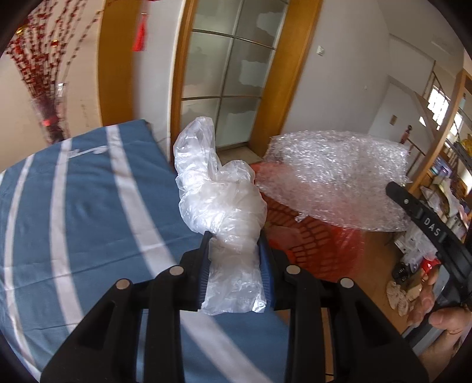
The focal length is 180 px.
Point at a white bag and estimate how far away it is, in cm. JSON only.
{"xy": [221, 201], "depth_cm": 12.1}
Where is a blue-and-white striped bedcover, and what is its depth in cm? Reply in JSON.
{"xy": [89, 209], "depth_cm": 19.8}
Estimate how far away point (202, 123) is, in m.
0.152
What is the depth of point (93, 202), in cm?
20.7
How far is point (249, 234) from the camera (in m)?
0.110
